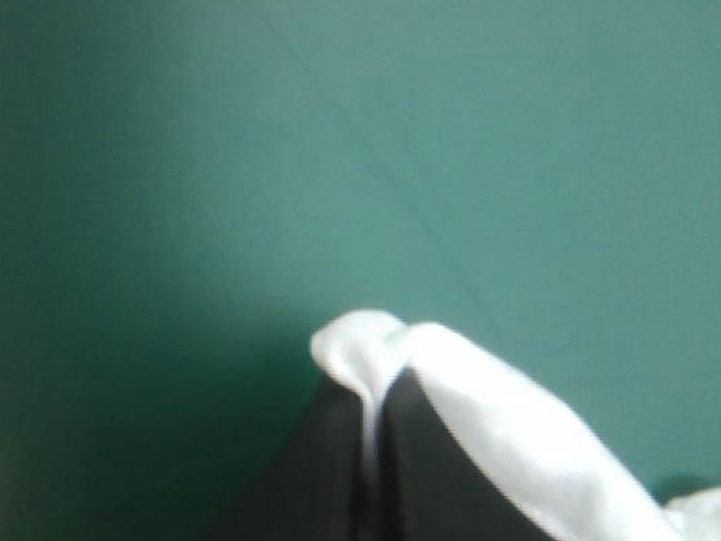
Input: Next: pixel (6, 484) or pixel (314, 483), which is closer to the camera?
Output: pixel (314, 483)
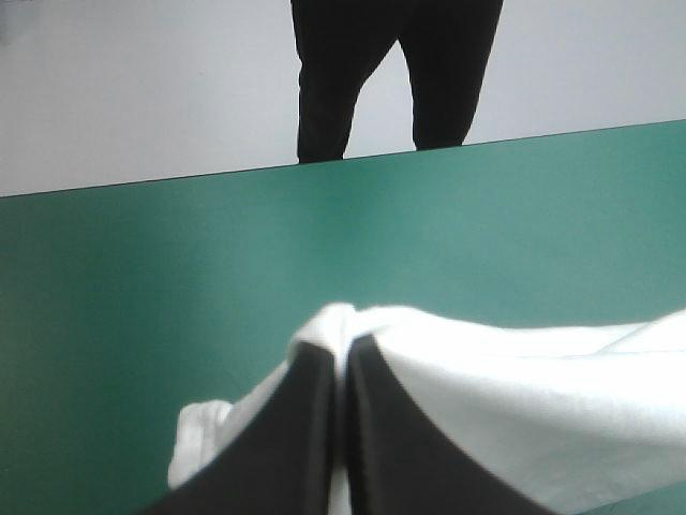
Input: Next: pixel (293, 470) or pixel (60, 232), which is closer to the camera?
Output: pixel (293, 470)
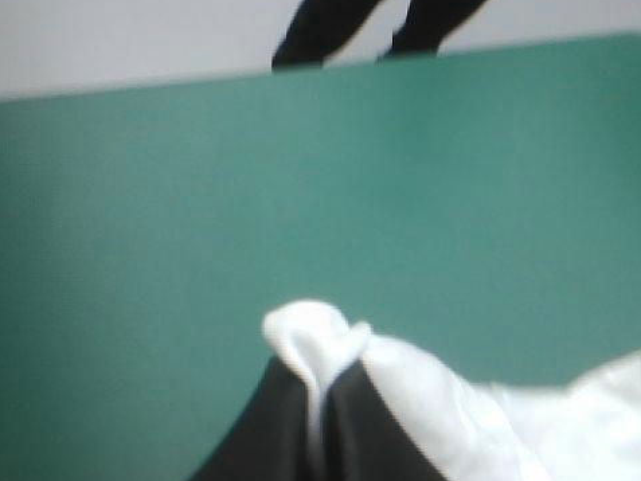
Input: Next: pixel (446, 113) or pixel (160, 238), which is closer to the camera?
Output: pixel (160, 238)
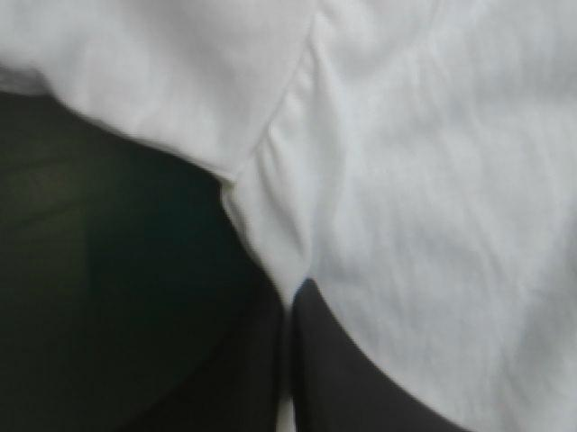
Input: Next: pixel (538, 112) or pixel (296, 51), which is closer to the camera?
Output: pixel (296, 51)
